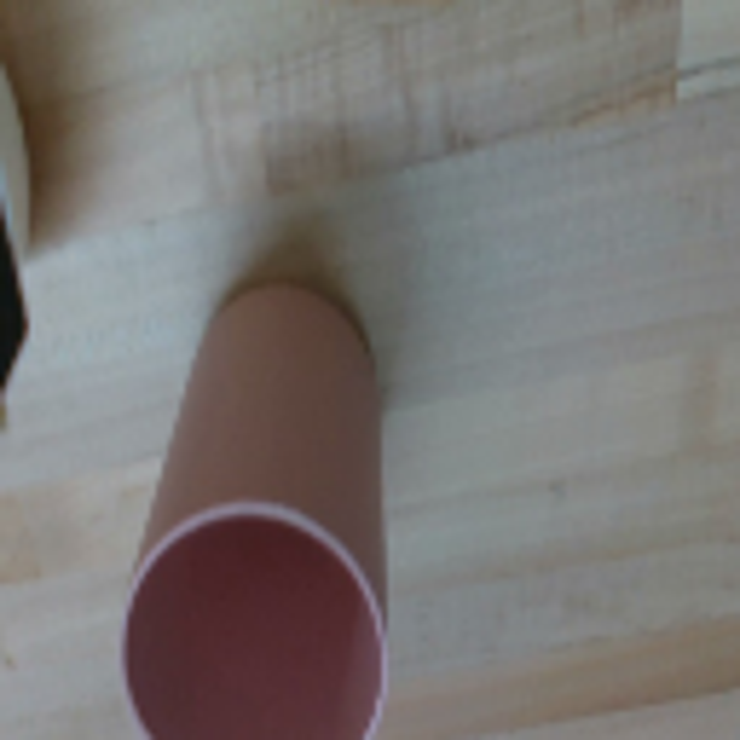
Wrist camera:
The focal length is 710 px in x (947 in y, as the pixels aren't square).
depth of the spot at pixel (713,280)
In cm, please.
~26.1 centimeters

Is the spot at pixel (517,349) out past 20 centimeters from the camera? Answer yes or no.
yes

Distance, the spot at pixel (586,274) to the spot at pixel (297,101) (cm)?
~11.3 centimeters

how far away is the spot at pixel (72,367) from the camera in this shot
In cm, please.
~27.6 centimeters

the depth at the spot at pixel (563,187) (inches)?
~9.8 inches

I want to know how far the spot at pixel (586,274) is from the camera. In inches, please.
~10.3 inches

